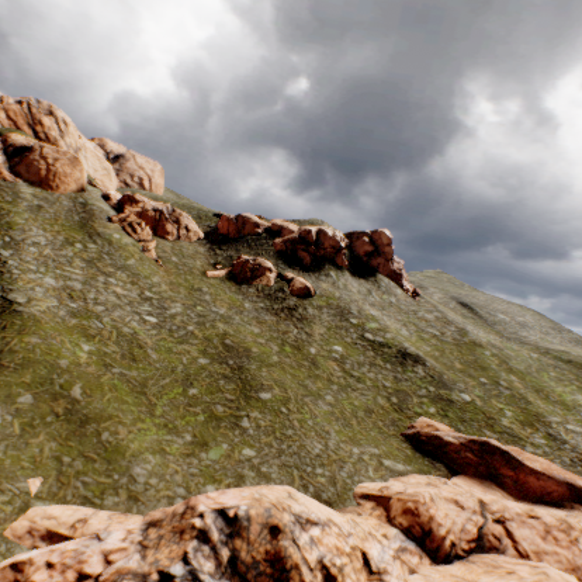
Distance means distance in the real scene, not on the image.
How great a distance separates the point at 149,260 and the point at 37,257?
13.6 meters

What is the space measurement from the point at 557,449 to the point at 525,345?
112 feet

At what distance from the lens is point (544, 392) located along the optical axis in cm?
5470

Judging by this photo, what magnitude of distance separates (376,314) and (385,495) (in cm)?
3315

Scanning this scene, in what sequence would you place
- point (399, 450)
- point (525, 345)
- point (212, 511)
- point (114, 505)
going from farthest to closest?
point (525, 345) → point (399, 450) → point (114, 505) → point (212, 511)

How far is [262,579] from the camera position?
18482 millimetres

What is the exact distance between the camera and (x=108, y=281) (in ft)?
156

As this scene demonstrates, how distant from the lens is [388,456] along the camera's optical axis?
121ft

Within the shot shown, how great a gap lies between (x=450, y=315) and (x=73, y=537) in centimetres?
6222

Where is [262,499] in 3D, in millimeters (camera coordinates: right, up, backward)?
(-1460, -10543, -21748)

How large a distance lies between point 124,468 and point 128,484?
1.22m

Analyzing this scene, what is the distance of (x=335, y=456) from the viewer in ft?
112

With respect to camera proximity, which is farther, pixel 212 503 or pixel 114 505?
pixel 114 505

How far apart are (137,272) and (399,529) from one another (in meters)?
38.8

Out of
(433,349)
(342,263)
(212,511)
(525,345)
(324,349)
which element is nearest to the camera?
(212,511)

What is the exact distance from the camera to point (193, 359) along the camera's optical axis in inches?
1627

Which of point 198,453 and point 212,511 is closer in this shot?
point 212,511

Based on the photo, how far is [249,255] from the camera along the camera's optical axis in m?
66.7

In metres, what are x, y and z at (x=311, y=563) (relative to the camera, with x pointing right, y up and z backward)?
(0.91, -12.33, -19.40)

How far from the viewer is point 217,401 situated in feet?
120

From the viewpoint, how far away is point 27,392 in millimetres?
29987

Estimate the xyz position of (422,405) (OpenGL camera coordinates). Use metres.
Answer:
(13.32, -11.84, -45.38)
